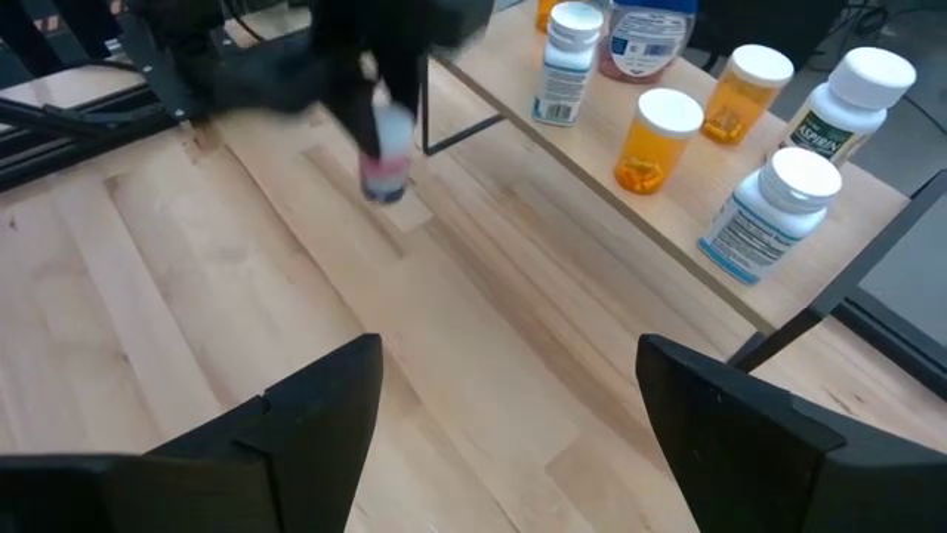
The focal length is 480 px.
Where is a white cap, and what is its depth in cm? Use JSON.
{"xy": [873, 76], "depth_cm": 31.2}
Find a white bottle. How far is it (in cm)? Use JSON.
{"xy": [774, 209], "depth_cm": 28.3}
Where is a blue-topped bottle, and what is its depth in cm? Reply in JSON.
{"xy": [642, 45], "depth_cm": 41.4}
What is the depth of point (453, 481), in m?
0.385
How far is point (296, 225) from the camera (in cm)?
51.9
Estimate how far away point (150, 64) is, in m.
0.612
